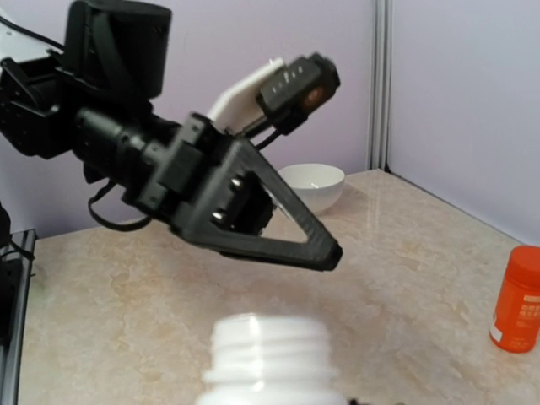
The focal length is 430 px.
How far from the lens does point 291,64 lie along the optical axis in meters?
0.261

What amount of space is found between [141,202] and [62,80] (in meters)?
0.117

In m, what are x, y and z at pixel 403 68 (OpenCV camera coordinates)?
(0.285, -0.277, 0.847)

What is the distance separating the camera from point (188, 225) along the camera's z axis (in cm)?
22.9

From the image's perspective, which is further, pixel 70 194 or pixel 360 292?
pixel 70 194

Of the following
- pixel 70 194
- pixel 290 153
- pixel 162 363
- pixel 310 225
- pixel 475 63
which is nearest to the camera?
pixel 310 225

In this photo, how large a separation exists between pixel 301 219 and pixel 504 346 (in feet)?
1.085

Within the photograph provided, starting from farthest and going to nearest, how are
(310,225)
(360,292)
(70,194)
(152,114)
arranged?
(70,194) → (360,292) → (152,114) → (310,225)

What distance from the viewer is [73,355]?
44.0 cm

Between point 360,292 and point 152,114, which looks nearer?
point 152,114

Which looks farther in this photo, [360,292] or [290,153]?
[290,153]

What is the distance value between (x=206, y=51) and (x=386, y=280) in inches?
19.64

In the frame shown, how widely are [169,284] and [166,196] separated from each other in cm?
35.9

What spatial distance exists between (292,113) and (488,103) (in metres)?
0.543

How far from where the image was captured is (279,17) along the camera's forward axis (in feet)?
2.544

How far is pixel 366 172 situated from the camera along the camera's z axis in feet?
3.011

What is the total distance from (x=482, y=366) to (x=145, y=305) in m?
0.395

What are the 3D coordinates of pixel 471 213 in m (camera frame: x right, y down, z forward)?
(0.381, 0.019, 0.754)

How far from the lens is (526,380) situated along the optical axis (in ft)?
1.225

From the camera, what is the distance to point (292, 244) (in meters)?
0.229

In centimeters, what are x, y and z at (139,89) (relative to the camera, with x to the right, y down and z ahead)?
(-8.1, -7.2, 26.4)

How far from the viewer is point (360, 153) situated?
0.969m

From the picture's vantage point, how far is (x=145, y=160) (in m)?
0.260
